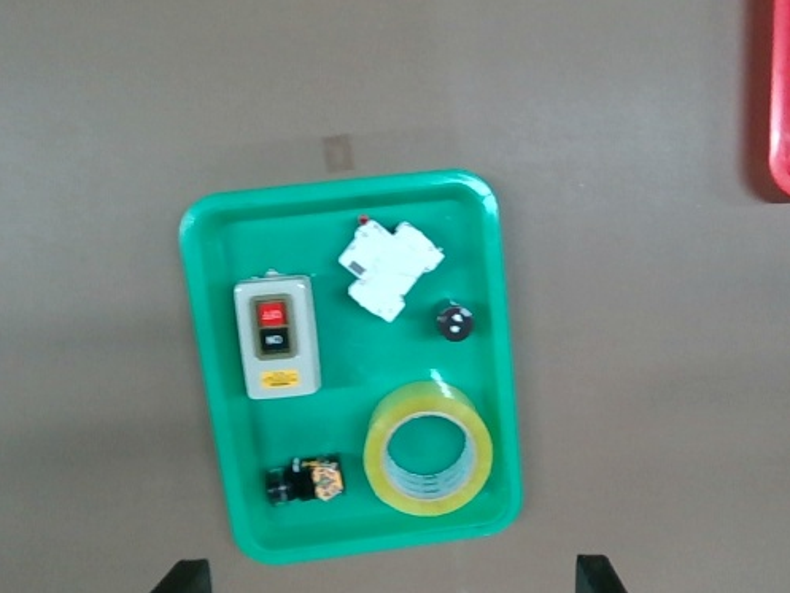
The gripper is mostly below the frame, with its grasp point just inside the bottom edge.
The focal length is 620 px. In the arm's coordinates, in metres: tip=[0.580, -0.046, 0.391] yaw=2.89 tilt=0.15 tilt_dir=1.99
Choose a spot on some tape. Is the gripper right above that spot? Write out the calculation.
Tape: at (436, 495)
Spot straight below the gripper: (383, 323)
Gap right in the picture ≈ 0.042 m
Gap up in the picture ≈ -0.154 m
Picture right, in the arm's axes = (cos(yaw), sin(yaw)) = (cos(2.89), sin(2.89)) = (-0.969, 0.249)
Picture up, in the arm's axes = (-sin(yaw), cos(yaw)) = (-0.249, -0.969)
Move = gap right · picture right + gap up · picture up = 0.042 · (-0.969, 0.249) + (-0.154) · (-0.249, -0.969) = (-0.002, 0.160) m
Goal = tip + move = (0.580, -0.046) + (-0.002, 0.160) = (0.578, 0.114) m
Length of the move = √((-0.002)² + 0.160²) = 0.160 m
Lined up (within 0.02 m)? 0.160 ≥ 0.02, so no
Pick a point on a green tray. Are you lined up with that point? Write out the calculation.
Green tray: at (237, 234)
Spot straight below the gripper: (383, 323)
Gap right in the picture ≈ -0.122 m
Gap up in the picture ≈ 0.075 m
Picture right, in the arm's axes = (cos(yaw), sin(yaw)) = (cos(2.89), sin(2.89)) = (-0.969, 0.249)
Picture up, in the arm's axes = (-sin(yaw), cos(yaw)) = (-0.249, -0.969)
Move = gap right · picture right + gap up · picture up = -0.122 · (-0.969, 0.249) + 0.075 · (-0.249, -0.969) = (0.100, -0.103) m
Goal = tip + move = (0.580, -0.046) + (0.100, -0.103) = (0.680, -0.149) m
Length of the move = √(0.100² + (-0.103)²) = 0.144 m
Lined up (within 0.02 m)? 0.144 ≥ 0.02, so no
